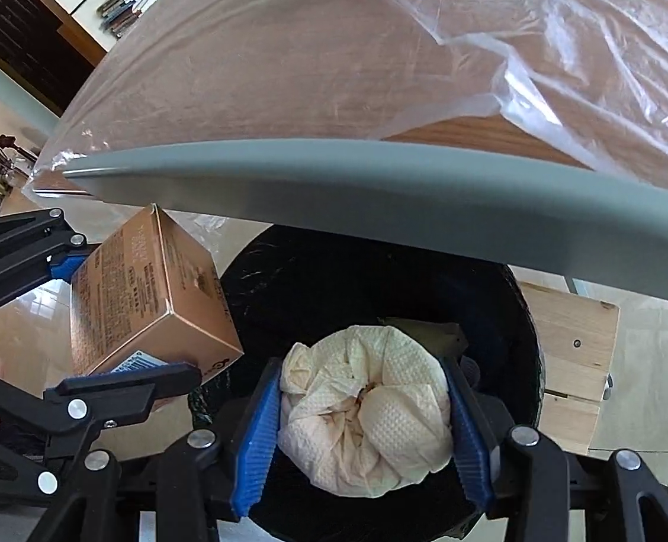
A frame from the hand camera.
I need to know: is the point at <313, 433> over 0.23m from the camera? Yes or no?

No

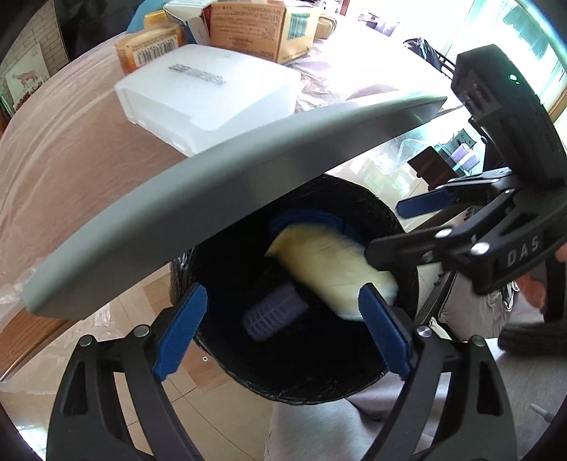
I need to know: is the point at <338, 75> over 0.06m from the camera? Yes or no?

Yes

